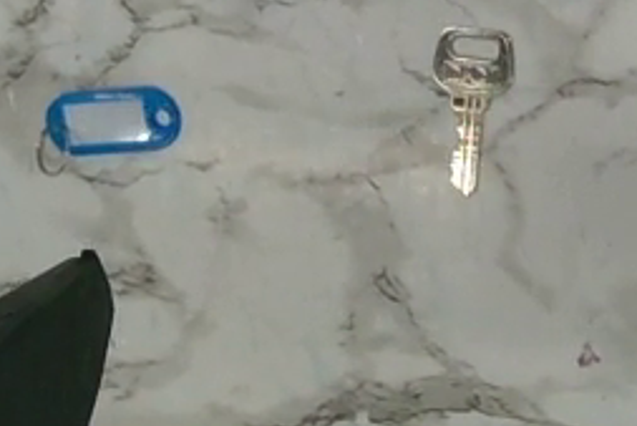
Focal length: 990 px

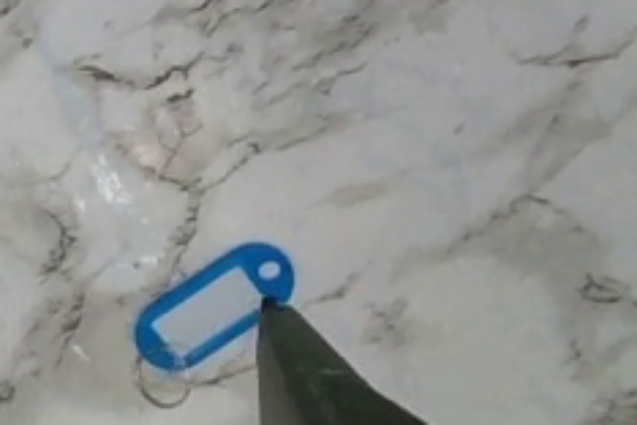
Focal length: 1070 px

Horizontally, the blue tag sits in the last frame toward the left.
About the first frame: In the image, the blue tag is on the left.
